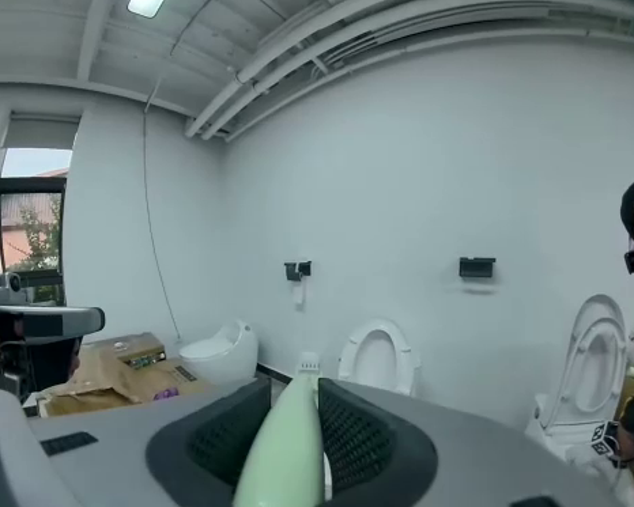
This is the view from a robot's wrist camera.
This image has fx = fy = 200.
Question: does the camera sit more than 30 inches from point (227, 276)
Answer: yep

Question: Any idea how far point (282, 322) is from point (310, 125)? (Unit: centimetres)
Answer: around 164.2 centimetres

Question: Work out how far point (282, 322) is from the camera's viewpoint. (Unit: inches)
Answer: around 65.4 inches

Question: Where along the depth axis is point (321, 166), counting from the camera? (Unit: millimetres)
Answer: around 1486 millimetres

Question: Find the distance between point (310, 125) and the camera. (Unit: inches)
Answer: around 60.8 inches

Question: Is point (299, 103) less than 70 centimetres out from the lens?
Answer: nope

